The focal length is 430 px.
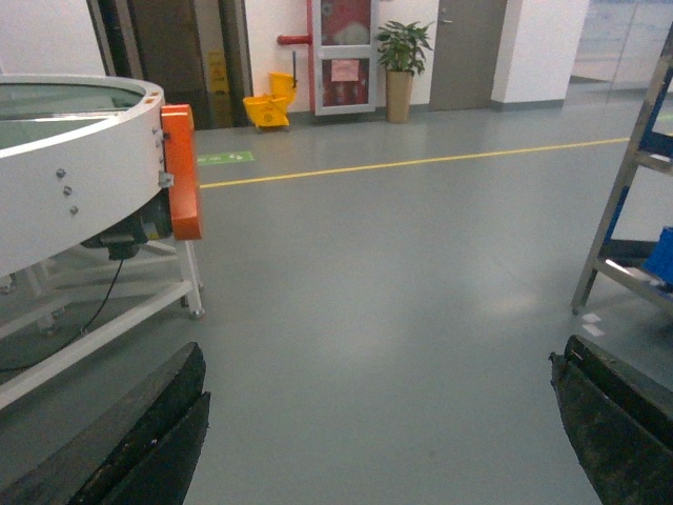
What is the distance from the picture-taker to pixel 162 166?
1298mm

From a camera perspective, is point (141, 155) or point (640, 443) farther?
point (141, 155)

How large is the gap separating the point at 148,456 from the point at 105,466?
12mm

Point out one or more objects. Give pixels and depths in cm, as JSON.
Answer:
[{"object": "round conveyor", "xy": [73, 158], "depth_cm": 95.2}]

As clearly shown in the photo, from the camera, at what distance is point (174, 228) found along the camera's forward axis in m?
1.334

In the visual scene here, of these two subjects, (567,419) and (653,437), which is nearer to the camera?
(653,437)

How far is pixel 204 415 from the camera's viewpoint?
117 mm

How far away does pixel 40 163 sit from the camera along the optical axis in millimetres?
892

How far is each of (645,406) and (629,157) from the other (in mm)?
1664

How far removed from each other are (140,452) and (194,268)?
5.598 feet

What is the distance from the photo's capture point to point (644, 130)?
1375 millimetres

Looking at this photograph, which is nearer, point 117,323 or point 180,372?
point 180,372

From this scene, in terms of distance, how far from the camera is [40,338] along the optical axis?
149.1 cm

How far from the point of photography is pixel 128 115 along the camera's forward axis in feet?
3.744

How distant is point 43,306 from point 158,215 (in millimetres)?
614

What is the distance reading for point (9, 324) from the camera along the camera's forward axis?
141.6 cm

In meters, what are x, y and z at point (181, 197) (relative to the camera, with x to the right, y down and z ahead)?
(-0.519, -0.207, 1.328)

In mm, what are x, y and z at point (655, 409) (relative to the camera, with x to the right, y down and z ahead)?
(53, 25, 73)
